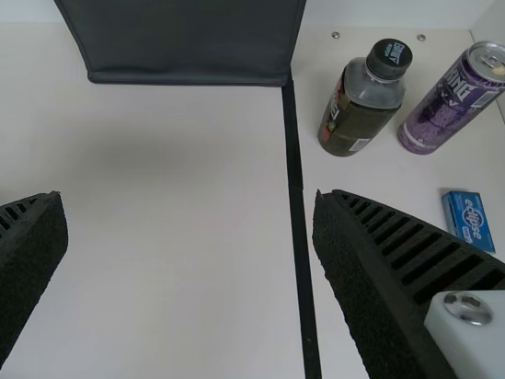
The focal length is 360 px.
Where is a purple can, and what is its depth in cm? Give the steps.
Position in the image: (477, 77)
Edges: (440, 79), (474, 118)
Apparent size = √((474 − 440)² + (118 − 79)²) = 52 px
True size ≈ 5.8 cm
Distance from the camera = focal length × true size ÷ apparent size = 360 × 5.8 ÷ 52 = 40.2 cm
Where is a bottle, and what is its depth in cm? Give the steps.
Position in the image: (367, 96)
Edges: (337, 85), (396, 111)
Apparent size = √((396 − 337)² + (111 − 85)²) = 64 px
True size ≈ 6.9 cm
Distance from the camera = focal length × true size ÷ apparent size = 360 × 6.9 ÷ 64 = 38.8 cm
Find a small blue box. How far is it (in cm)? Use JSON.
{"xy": [464, 206], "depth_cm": 44.4}
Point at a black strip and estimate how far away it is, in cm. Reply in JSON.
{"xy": [312, 362], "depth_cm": 38.8}
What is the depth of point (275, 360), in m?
0.389
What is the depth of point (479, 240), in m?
0.425
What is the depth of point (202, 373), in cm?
38.3
